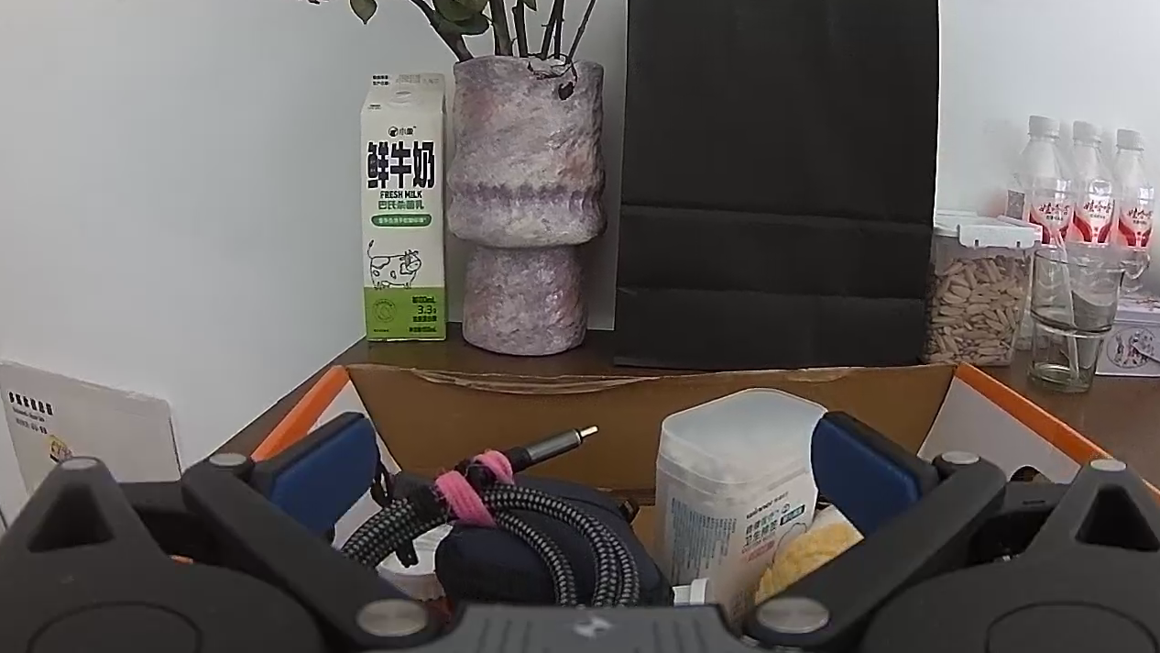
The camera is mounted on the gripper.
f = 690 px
Whats the length of the milk carton at (404, 278)
(Unit: cm) Roughly is fine.
Answer: 24
Tell me which of the black paper bag at (781, 96) and the orange-rimmed cardboard box at (434, 419) is more distant from the lens.
Answer: black paper bag
Depth estimate for the milk carton at (404, 278), please. (Unit: cm) Roughly is fine.
Answer: 58
